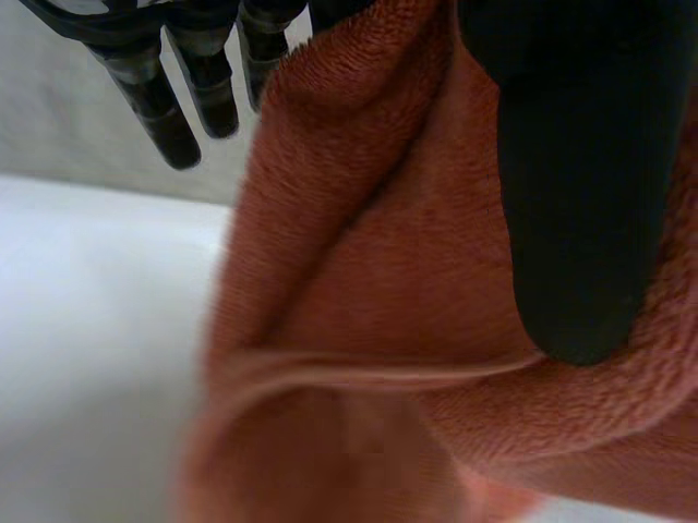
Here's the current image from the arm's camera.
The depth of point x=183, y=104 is 64.8 cm.
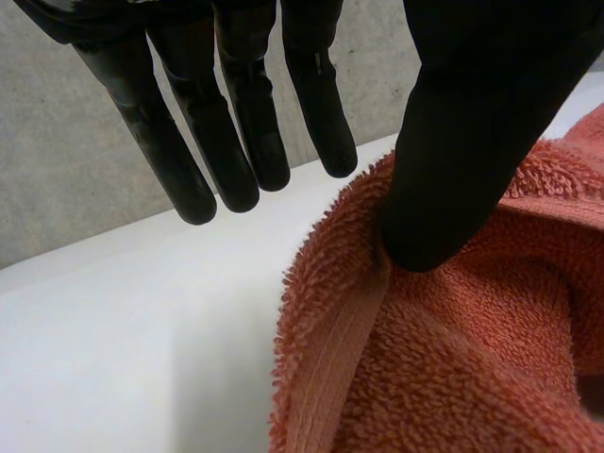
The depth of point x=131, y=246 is 51.6 cm.
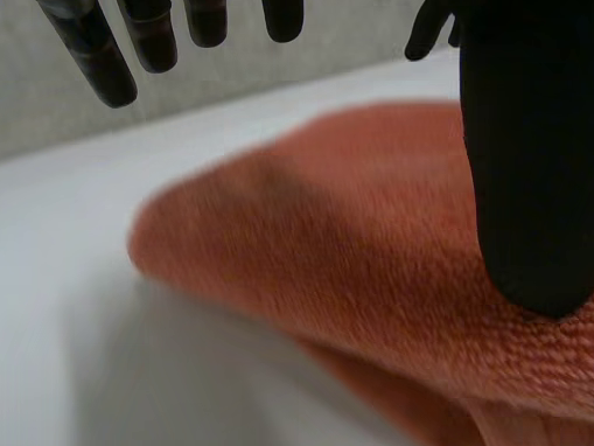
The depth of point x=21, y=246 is 34.3 cm.
